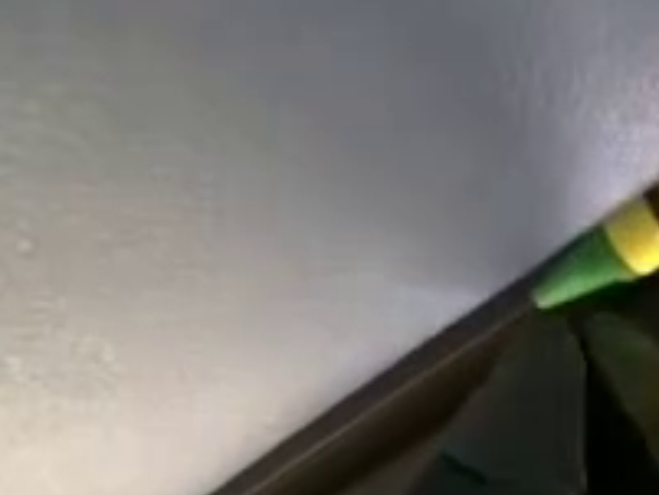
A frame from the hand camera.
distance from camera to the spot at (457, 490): 6.8 centimeters.
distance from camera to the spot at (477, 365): 12.4 centimeters.
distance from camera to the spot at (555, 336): 9.5 centimeters.
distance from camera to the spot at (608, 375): 8.5 centimeters.
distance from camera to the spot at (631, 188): 10.8 centimeters.
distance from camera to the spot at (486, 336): 12.1 centimeters.
